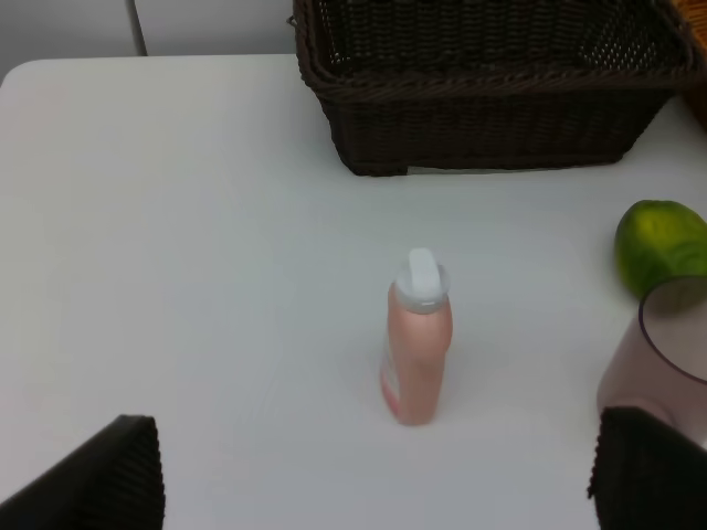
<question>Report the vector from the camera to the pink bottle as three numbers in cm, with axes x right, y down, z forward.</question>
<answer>(3.0, 3.7, 34.1)</answer>
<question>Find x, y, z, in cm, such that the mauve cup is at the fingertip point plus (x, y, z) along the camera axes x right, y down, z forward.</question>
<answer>(14.3, 2.1, 21.0)</answer>
